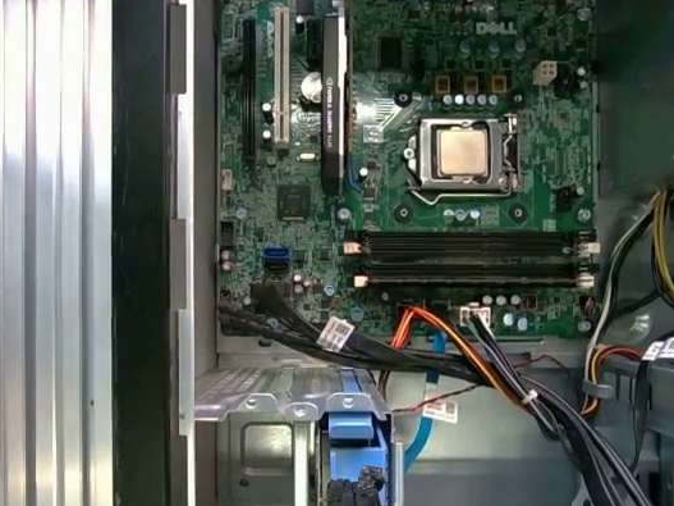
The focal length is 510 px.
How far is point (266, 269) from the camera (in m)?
0.324
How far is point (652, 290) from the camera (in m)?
0.338
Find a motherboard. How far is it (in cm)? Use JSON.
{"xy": [408, 130], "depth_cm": 32.8}
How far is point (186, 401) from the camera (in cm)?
17.9
